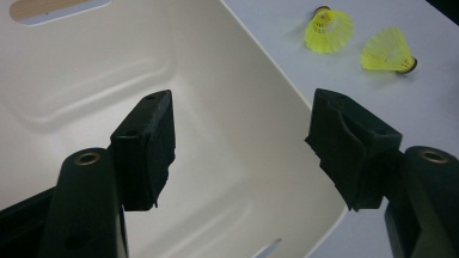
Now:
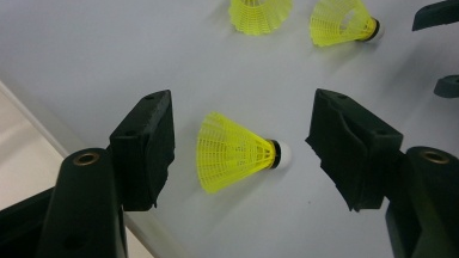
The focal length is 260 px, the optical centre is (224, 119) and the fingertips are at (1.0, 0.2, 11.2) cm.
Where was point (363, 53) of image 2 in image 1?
[402, 82]
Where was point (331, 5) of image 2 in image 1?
[380, 42]
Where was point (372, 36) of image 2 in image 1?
[410, 70]
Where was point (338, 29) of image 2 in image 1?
[383, 61]
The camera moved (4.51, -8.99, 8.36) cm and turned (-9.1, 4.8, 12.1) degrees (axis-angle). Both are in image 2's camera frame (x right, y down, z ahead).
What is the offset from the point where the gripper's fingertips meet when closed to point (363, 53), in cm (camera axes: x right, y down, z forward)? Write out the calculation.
In image 1: (402, 82)
Lens distortion: small
With the camera's turn undone = (402, 82) rotated by (9.1, -4.8, -12.1) degrees = (363, 7)
Disparity in y = 7 − 53 = -46 px
Pixels from centre = 7 − 119 = -112 px
Depth = (focal length × move down − pixels from centre × move ahead) / disparity = (260 × (-8.99) − (-112) × 8.36) / (-46) = (-2337.4 − (-936.32)) / (-46) = -1401.08 / (-46) = 30.5 cm
Right of the camera ≈ 16.5 cm
Down from the camera ≈ -7.8 cm
Offset = (right, down, depth) − fingertips = (16.5, -7.8, 30.5) − (1.0, 0.2, 11.2) = (15.5, -8.0, 19.3) cm
Is that point where the fingertips would close? no
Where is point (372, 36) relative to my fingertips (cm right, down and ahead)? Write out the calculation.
In image 1: (410, 70)
Lens distortion: small
With the camera's turn undone = (410, 70) rotated by (9.1, -4.8, -12.1) degrees = (369, -7)
Disparity in y = -7 − 36 = -43 px
Pixels from centre = -7 − 119 = -126 px
Depth = (focal length × move down − pixels from centre × move ahead) / disparity = (260 × (-8.99) − (-126) × 8.36) / (-43) = (-2337.4 − (-1053.36)) / (-43) = -1284.04 / (-43) = 29.9 cm
Right of the camera ≈ 17.1 cm
Down from the camera ≈ -9.7 cm
Offset = (right, down, depth) − fingertips = (17.1, -9.7, 29.9) − (1.0, 0.2, 11.2) = (16.1, -9.9, 18.7) cm
Is that point where the fingertips would close? no
